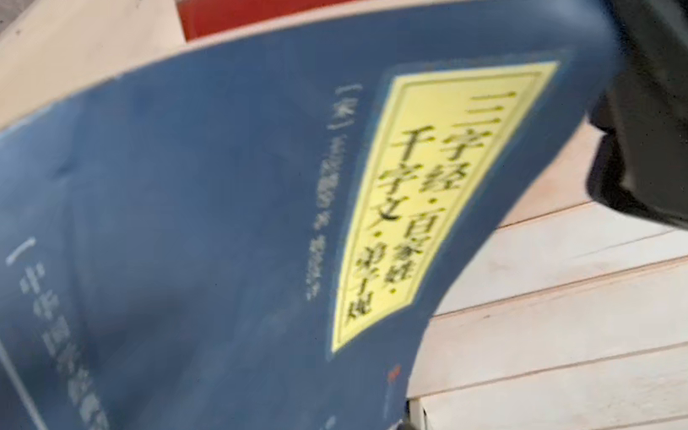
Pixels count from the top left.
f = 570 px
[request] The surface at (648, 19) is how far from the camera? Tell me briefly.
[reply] Relative to the camera, the surface at (648, 19) sits at a depth of 11.1 cm.
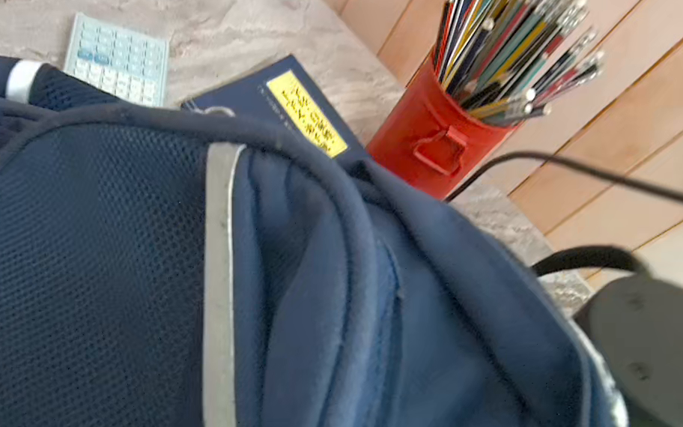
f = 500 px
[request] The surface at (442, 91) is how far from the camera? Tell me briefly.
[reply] Relative to the camera, the surface at (442, 91) sits at a depth of 43.4 cm.
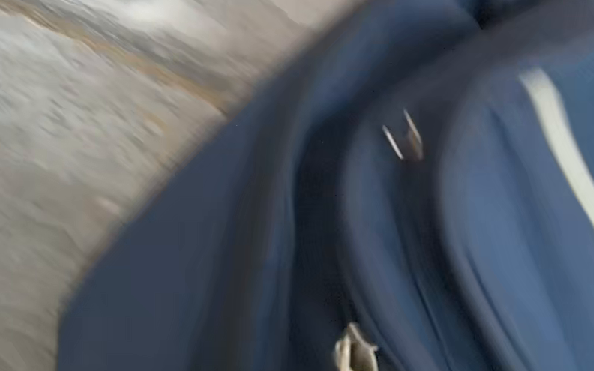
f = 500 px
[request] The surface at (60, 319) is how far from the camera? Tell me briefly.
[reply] Relative to the camera, the surface at (60, 319) sits at a depth of 15.7 cm.
